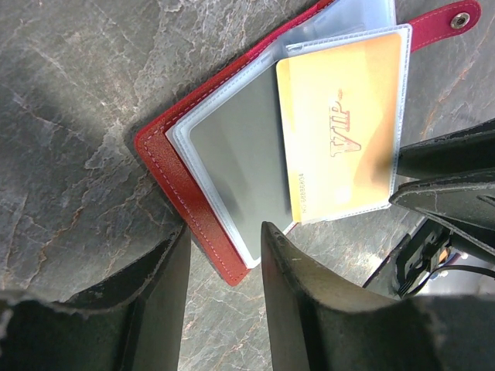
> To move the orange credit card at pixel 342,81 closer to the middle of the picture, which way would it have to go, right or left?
Left
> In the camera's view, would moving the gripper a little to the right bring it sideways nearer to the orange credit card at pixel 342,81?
Yes
